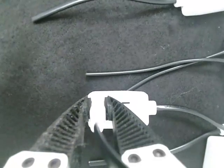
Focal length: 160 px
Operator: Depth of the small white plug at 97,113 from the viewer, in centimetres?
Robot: 12.4 centimetres
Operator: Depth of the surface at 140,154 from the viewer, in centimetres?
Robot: 7.5 centimetres
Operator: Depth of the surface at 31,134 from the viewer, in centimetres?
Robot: 13.2 centimetres
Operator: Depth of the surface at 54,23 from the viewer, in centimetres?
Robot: 12.7 centimetres
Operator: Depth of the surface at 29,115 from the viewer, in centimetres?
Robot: 13.1 centimetres
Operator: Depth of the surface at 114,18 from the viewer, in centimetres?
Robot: 13.0 centimetres
